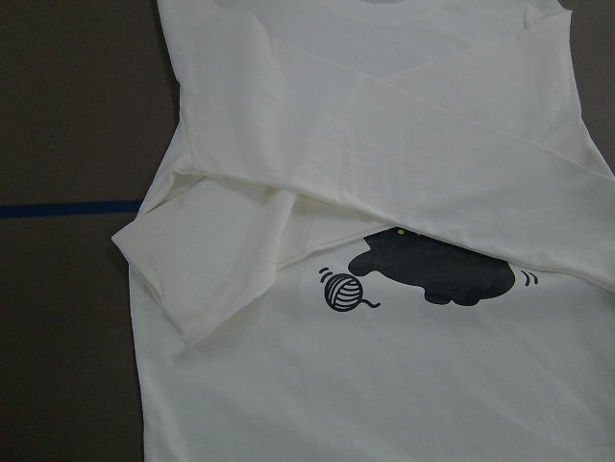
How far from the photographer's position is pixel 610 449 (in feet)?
1.23

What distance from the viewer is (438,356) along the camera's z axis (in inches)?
14.35

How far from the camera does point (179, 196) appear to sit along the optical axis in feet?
1.18

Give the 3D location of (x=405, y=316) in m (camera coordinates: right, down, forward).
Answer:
(0.080, 0.068, 0.369)

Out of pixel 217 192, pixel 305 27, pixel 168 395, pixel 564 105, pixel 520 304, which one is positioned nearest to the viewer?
pixel 168 395

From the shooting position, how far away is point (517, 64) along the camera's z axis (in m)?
0.48

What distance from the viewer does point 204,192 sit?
0.36m

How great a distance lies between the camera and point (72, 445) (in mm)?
296

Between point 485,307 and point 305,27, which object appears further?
point 305,27

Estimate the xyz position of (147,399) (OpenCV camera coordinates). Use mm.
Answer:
(-112, 116, 312)

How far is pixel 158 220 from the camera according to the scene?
0.35 meters

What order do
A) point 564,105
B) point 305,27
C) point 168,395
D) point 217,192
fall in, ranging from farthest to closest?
point 564,105 → point 305,27 → point 217,192 → point 168,395

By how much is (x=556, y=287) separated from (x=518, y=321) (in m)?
0.05

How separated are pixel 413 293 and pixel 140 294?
0.22 metres

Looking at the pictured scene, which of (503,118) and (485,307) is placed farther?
(503,118)

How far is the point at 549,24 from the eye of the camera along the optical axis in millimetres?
512

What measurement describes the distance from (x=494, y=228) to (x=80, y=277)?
35.0 centimetres

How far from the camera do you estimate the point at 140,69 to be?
388mm

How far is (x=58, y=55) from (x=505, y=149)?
0.42 m

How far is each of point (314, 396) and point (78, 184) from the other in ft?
0.80

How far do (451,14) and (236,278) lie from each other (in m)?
0.37

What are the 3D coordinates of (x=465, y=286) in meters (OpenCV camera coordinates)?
(0.136, 0.046, 0.387)

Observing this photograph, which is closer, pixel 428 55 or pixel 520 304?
pixel 520 304
